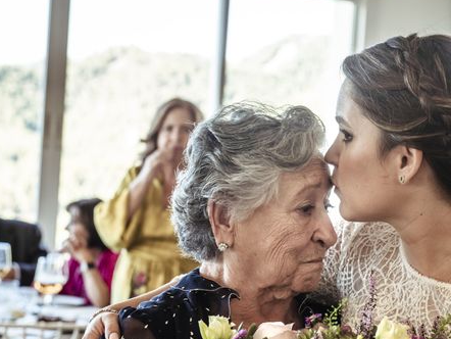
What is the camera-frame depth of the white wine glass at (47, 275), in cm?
446.1
